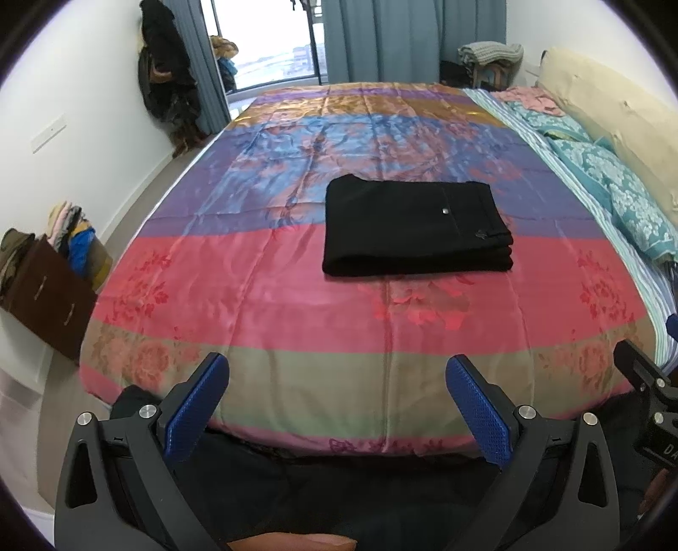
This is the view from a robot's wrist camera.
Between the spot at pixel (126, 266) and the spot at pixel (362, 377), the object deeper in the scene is the spot at pixel (126, 266).
